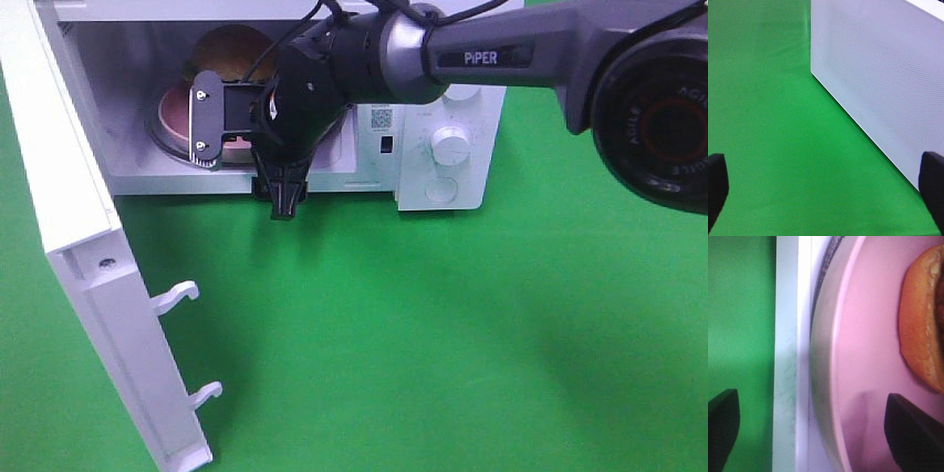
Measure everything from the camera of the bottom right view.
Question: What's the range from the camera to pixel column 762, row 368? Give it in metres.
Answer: 0.168 metres

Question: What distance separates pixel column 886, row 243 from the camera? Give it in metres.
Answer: 0.149 metres

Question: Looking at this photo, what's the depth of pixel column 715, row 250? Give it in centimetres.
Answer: 14.5 centimetres

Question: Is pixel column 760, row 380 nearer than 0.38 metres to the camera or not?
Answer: yes

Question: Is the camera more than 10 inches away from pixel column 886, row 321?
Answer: no

